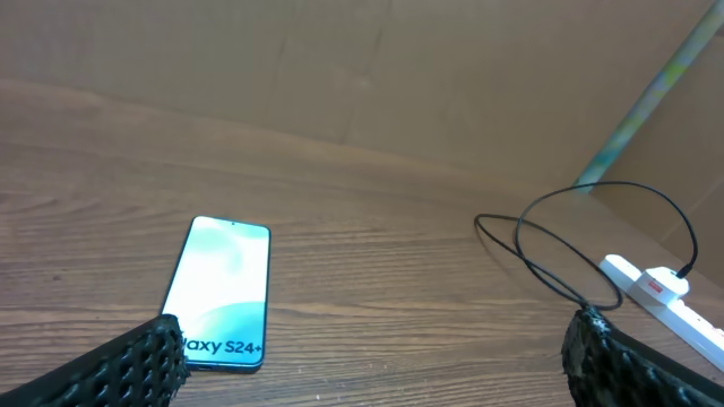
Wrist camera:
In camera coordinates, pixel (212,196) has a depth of 0.40 m.
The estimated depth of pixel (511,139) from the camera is 0.80 m.
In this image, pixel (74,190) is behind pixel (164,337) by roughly 0.25 m.
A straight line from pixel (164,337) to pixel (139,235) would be 0.28 m long.
